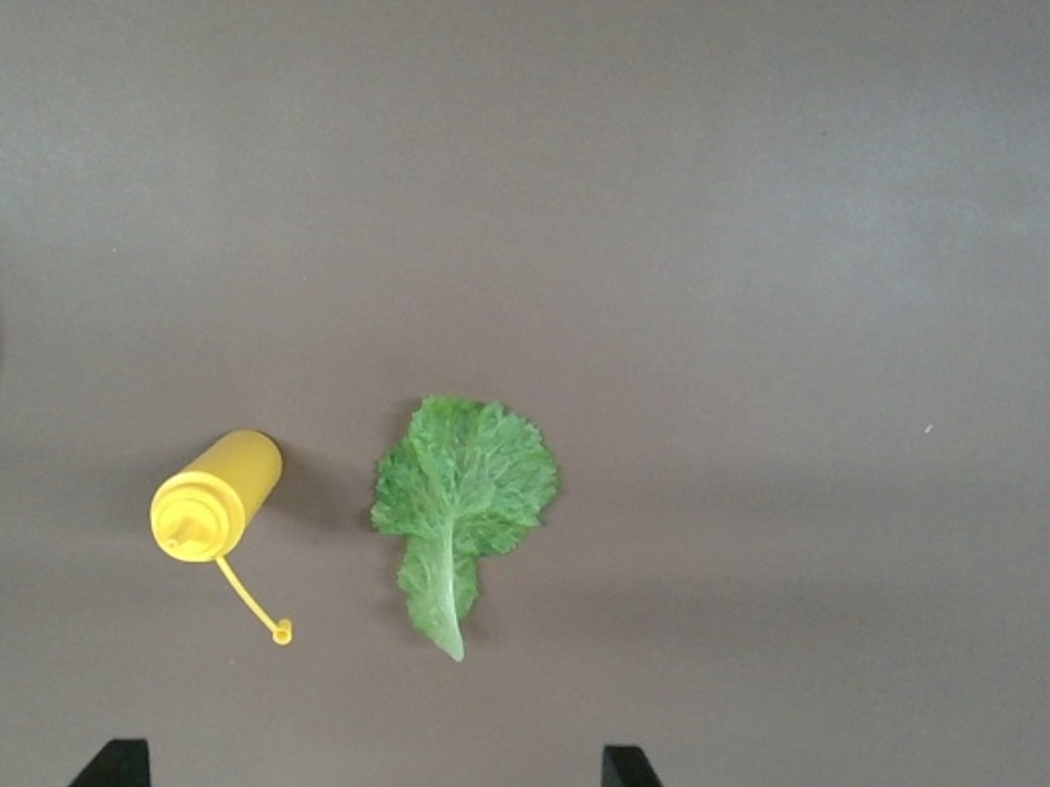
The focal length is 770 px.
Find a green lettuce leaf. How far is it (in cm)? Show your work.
Pixel: (465, 483)
Endpoints: (403, 590), (507, 410)
Apparent span = sqrt((507 - 403)**2 + (590 - 410)**2) = 208 px
True span ~ 13.9 cm
Depth = focal length * true span / apparent span = 770 * 13.9 / 208 = 51.5 cm
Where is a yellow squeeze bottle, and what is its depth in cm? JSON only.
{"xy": [204, 507], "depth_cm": 37.7}
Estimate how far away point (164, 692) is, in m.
0.56
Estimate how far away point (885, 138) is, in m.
0.48
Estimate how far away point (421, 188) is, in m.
0.48
